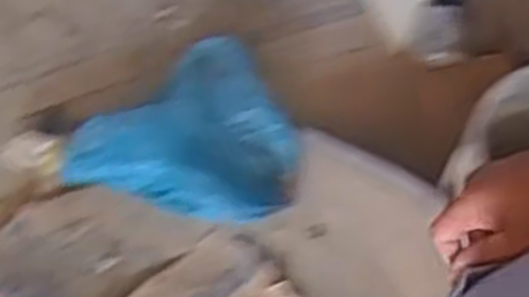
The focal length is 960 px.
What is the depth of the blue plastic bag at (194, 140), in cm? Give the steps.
Edges: (63, 146), (300, 146)
True size ≈ 41.9 cm
Size in the image = 300 - 63 = 237 px
Depth = focal length · true size / size in the image = 960 · 41.9 / 237 = 169.7 cm
